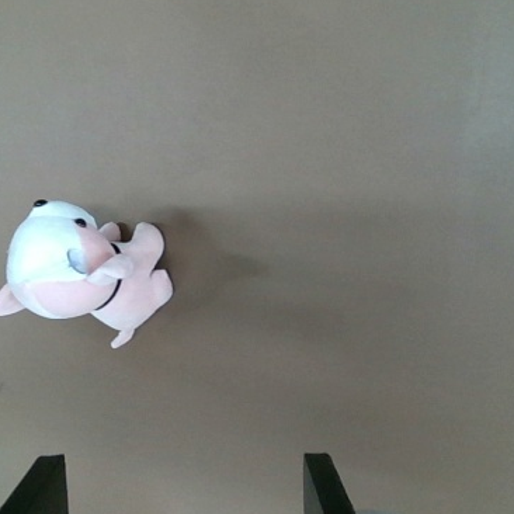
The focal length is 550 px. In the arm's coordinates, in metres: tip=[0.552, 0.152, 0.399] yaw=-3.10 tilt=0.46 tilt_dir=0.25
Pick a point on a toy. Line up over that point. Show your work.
Toy: pixel (70, 267)
Going straight down, the gripper lands at: (389, 258)
Gap right in the picture: about -0.252 m
Gap up in the picture: about 0.000 m
Picture right, in the arm's axes = (cos(yaw), sin(yaw)) = (cos(-3.10), sin(-3.10)) = (-0.999, -0.042)
Picture up, in the arm's axes = (-sin(yaw), cos(yaw)) = (0.042, -0.999)
Move = gap right * picture right + gap up * picture up = -0.252 * (-0.999, -0.042) + 0.000 * (0.042, -0.999) = (0.252, 0.011) m
Target = tip + move = (0.552, 0.152) + (0.252, 0.011) = (0.804, 0.163) m
Length of the move = sqrt(0.252^2 + 0.011^2) = 0.252 m
Lined up already (within 0.02 m)? 0.252 >= 0.02, so no
